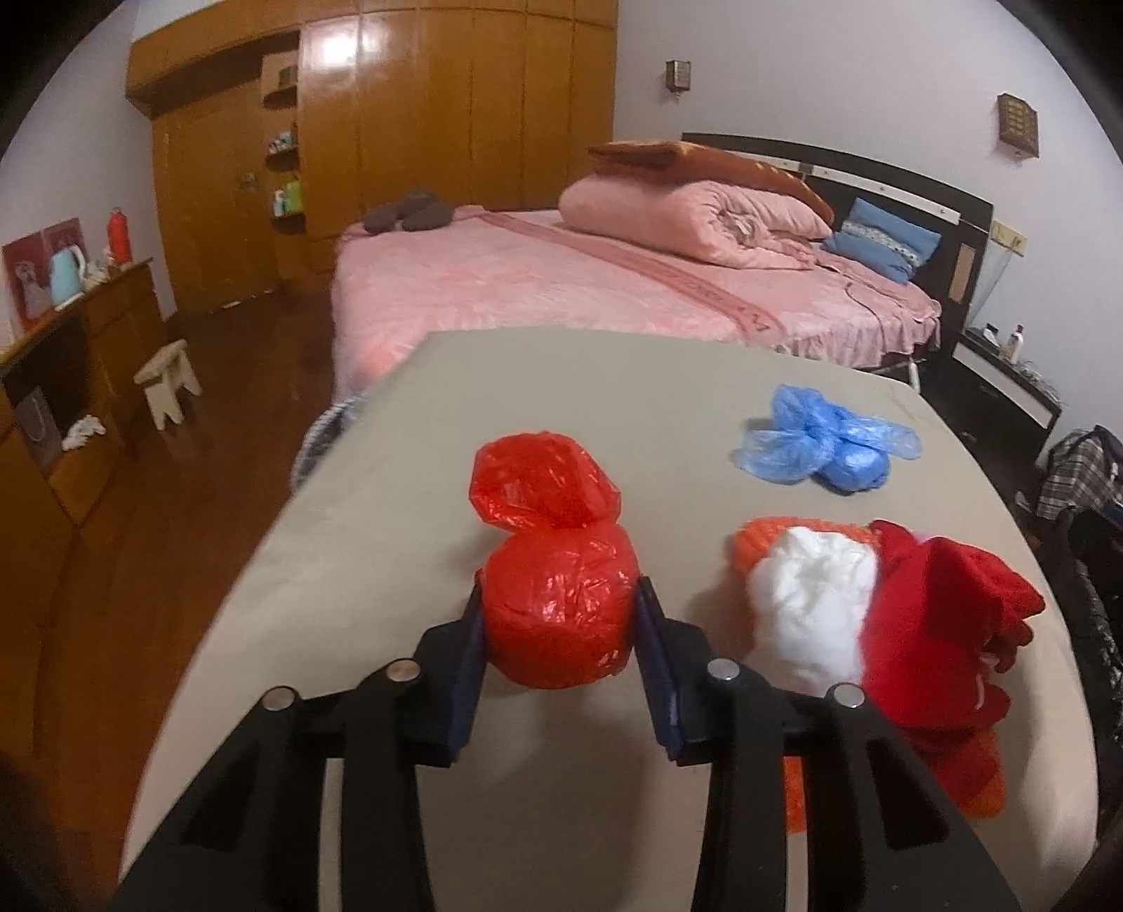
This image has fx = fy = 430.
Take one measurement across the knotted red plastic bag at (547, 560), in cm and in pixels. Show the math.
Actual size ≈ 4.2 cm
Edge pixels: (483, 568), (633, 550)
Size in the image = √((633 - 483)² + (568 - 550)²) = 151 px
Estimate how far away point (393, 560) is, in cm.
19.4
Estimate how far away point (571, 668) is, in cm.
10.0
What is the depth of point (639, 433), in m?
0.280
